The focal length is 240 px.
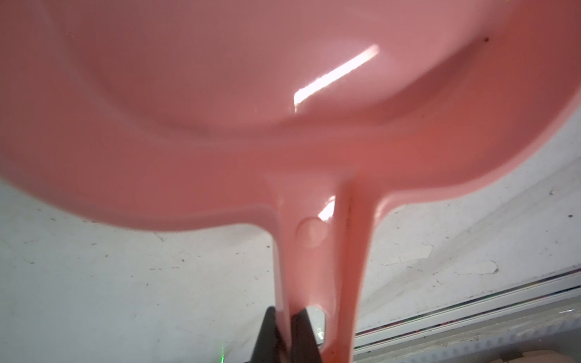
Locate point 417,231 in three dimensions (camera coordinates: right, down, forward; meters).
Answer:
(0.072, 0.027, 0.137)

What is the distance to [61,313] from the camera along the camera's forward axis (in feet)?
0.53

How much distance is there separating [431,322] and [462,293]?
54mm

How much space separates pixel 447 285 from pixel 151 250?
7.92 inches

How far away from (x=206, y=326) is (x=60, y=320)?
0.337 ft

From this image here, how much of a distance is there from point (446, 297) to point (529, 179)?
4.22 inches

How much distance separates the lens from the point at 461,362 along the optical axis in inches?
11.00

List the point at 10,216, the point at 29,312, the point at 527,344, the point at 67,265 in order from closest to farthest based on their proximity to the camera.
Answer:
1. the point at 10,216
2. the point at 67,265
3. the point at 29,312
4. the point at 527,344

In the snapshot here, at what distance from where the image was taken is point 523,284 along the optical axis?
183 mm

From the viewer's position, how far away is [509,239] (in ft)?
0.48

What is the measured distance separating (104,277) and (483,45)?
0.680 feet

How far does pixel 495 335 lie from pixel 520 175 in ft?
0.68

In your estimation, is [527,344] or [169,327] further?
[527,344]

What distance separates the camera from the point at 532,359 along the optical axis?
263mm

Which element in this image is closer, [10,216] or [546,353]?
[10,216]

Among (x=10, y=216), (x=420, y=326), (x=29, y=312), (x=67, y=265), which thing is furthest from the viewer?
(x=420, y=326)

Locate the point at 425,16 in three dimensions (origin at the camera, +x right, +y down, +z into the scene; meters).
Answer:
(0.040, -0.046, 0.073)

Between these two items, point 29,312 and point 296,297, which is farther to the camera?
point 29,312

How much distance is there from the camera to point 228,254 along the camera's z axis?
0.14m

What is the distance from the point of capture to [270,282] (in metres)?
0.16

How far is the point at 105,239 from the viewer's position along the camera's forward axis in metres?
0.12

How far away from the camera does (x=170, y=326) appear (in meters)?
0.18

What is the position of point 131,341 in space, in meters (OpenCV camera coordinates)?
(-0.134, 0.125, 0.194)
